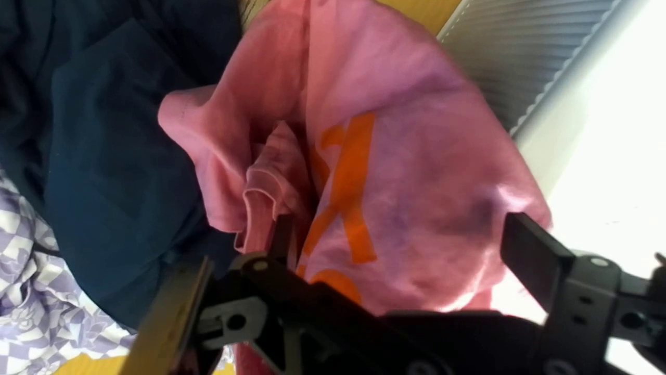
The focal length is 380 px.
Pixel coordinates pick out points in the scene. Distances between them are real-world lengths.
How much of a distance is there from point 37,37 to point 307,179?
0.586 ft

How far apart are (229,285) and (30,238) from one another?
0.710 feet

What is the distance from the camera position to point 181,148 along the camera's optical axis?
239mm

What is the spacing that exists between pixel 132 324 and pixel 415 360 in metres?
0.262

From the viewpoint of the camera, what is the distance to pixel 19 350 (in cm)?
28.6

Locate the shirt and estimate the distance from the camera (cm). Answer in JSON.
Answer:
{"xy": [417, 172], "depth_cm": 17.7}

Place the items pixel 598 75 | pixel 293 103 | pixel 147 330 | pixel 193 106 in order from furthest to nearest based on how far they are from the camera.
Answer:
pixel 293 103 → pixel 193 106 → pixel 598 75 → pixel 147 330

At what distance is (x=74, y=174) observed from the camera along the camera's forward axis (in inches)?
8.80

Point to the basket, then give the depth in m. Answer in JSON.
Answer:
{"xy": [604, 172], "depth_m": 0.196}

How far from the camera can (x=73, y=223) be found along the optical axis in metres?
0.238

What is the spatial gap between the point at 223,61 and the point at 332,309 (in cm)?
21.5

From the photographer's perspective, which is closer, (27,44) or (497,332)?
(497,332)

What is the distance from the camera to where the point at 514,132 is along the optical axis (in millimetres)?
187

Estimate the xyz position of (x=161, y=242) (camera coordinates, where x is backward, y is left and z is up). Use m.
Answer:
(-0.247, 0.111, -0.035)

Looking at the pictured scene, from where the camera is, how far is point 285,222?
0.145m

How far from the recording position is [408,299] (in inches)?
6.65

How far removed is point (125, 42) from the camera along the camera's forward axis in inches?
8.17

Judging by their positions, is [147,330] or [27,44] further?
[27,44]

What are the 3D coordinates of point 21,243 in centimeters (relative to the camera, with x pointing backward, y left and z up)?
(-24.6, 20.0, -3.6)
